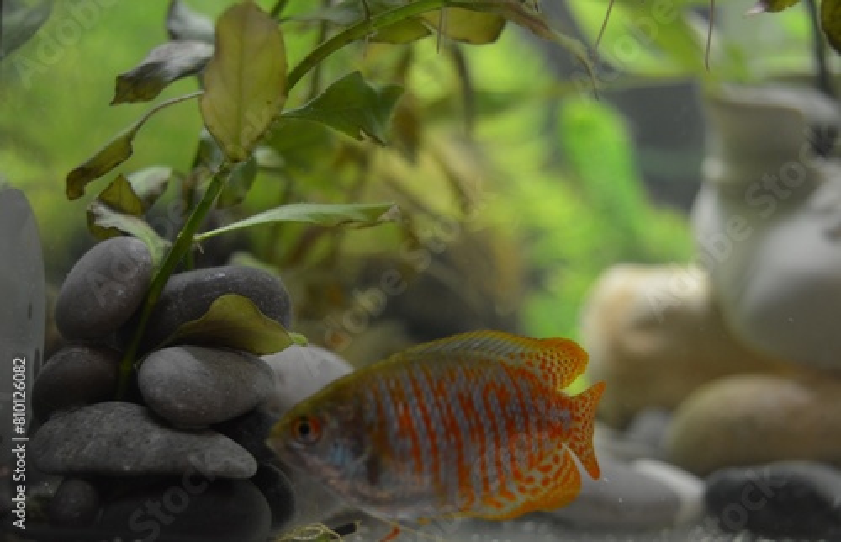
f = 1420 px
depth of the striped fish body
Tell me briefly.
253 millimeters.
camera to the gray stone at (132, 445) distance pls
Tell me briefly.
Somewhere near 272 millimeters.
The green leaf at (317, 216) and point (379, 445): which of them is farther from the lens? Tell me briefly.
Farther: the green leaf at (317, 216)
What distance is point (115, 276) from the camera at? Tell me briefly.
Looks like 287 millimeters.
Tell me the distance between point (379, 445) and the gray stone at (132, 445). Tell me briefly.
Approximately 54 millimeters.
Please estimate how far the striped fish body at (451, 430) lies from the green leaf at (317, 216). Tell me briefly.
roughly 58 millimeters
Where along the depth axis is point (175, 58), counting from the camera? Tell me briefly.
305 millimeters.
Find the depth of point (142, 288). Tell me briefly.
Estimated at 290 millimeters.
